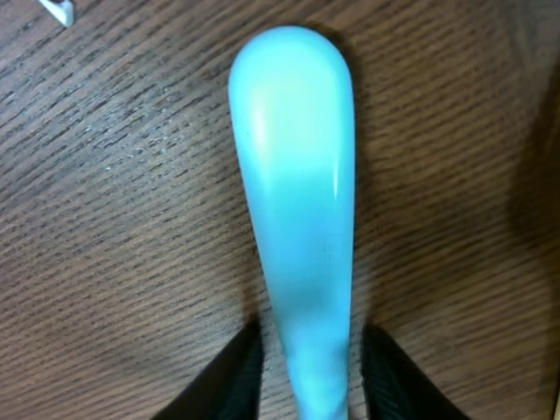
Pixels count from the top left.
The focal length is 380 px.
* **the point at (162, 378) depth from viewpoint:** 10 centimeters.
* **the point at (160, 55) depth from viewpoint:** 7 centimeters.
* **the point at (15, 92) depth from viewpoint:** 8 centimeters.
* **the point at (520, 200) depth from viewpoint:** 8 centimeters.
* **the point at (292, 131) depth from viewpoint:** 6 centimeters.
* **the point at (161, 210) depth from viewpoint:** 8 centimeters.
